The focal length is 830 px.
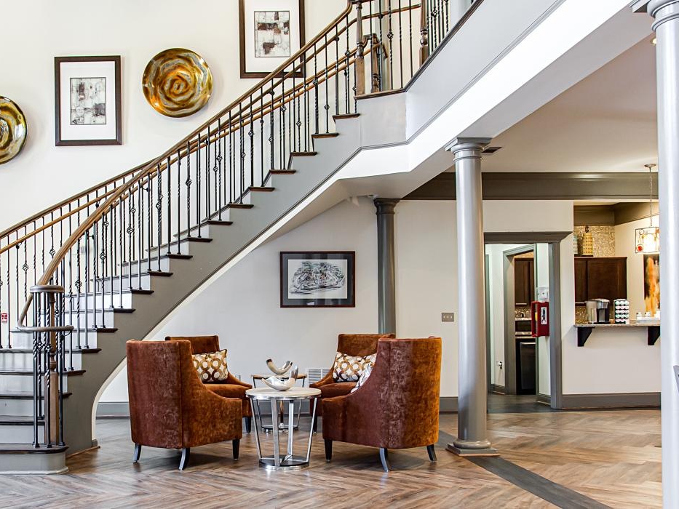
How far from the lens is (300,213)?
7560mm

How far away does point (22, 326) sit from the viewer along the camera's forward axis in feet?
23.3

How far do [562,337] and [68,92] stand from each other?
6166mm

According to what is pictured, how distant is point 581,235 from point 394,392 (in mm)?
6942

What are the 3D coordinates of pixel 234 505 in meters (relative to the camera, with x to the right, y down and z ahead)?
(-0.61, 1.46, 4.79)

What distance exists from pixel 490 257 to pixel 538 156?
307 centimetres

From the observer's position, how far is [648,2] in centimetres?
336

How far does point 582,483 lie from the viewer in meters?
5.46

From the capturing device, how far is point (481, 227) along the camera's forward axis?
254 inches

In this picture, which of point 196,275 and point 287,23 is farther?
point 287,23

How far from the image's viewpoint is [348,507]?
15.7ft

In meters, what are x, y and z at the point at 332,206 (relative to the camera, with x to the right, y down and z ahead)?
(-0.08, -0.52, 8.88)

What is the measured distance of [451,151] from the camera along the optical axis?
6358 mm

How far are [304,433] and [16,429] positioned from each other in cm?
275

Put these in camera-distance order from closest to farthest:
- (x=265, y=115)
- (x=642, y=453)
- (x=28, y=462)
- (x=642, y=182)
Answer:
(x=28, y=462) < (x=642, y=453) < (x=265, y=115) < (x=642, y=182)

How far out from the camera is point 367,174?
694 cm

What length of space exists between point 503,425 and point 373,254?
232cm

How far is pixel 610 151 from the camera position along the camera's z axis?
8.35m

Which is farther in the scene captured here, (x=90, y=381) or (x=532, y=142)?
(x=532, y=142)

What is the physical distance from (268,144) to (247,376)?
2511mm

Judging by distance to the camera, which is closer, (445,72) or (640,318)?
(445,72)

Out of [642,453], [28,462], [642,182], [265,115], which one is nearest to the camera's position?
[28,462]

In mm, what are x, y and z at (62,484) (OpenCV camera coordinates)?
(-1797, 1497, 5275)
